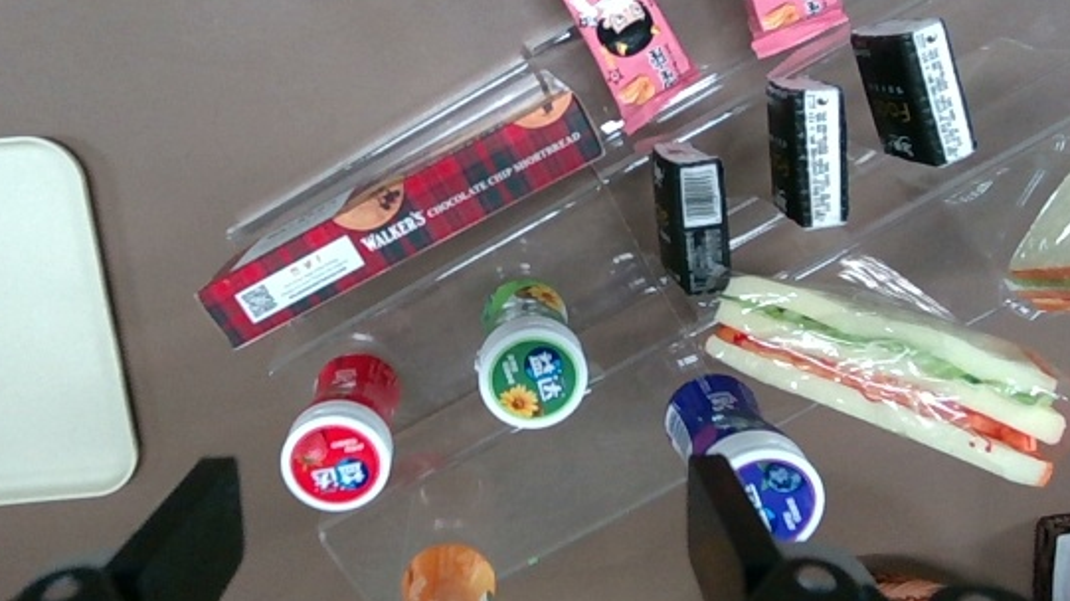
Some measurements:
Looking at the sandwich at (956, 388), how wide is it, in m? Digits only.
0.05
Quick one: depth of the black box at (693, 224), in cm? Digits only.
39
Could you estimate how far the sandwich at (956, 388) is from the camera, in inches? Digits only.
13
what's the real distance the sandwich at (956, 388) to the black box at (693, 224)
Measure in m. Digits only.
0.14
